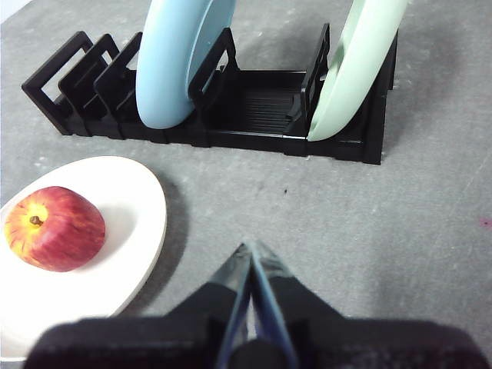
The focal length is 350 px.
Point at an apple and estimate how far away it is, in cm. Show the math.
Pixel: (54, 227)
Edges: (17, 204), (95, 256)
Span in pixels = sqrt((95 - 17)^2 + (256 - 204)^2) = 94 px
True span ≈ 7.5 cm
Depth = focal length * true span / span in pixels = 350 * 7.5 / 94 = 27.9 cm
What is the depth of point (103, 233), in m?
0.31
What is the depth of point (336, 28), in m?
0.47
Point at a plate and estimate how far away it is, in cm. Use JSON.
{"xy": [131, 231], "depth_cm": 33.2}
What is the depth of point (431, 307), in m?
0.24
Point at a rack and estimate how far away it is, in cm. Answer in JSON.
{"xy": [254, 108], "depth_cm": 40.3}
